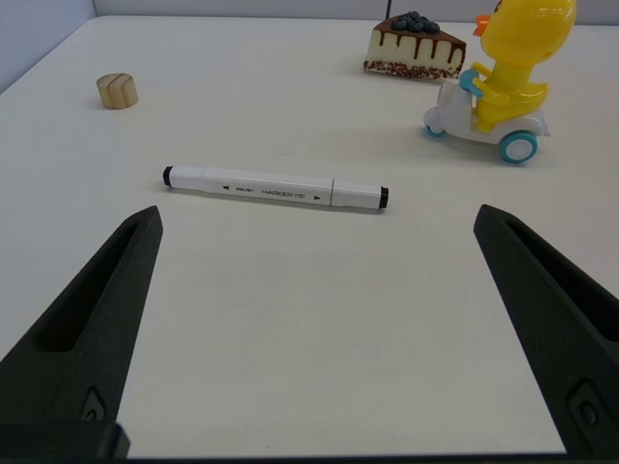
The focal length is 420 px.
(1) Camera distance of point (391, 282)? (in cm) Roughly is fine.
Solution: approximately 23 cm
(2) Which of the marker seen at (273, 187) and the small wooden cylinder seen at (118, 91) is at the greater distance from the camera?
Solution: the small wooden cylinder
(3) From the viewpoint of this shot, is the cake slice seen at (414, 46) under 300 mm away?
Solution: no
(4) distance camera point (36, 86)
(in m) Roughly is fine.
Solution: approximately 0.42 m
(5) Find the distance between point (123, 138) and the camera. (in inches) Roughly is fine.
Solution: approximately 13 in
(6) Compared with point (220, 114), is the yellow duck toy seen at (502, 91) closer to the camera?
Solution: yes
